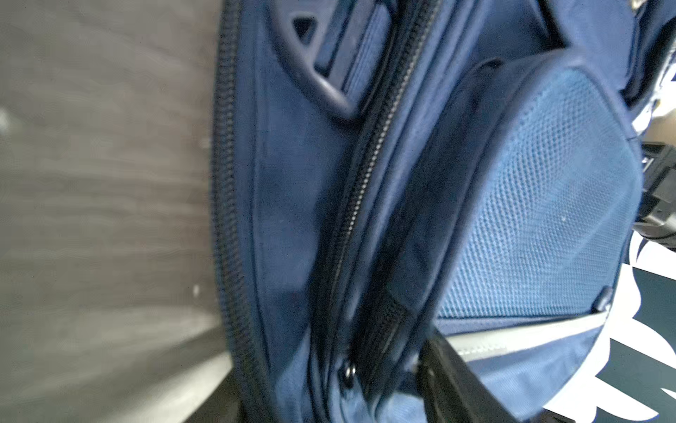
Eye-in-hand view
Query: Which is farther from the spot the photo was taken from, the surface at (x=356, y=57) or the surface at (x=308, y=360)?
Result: surface at (x=308, y=360)
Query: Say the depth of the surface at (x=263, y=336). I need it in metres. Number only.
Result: 0.072
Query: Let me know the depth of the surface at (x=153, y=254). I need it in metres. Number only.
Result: 0.069
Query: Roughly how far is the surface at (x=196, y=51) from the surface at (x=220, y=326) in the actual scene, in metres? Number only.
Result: 0.085
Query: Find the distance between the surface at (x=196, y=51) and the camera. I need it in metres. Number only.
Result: 0.063
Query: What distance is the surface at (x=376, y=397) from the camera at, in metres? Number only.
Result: 0.088
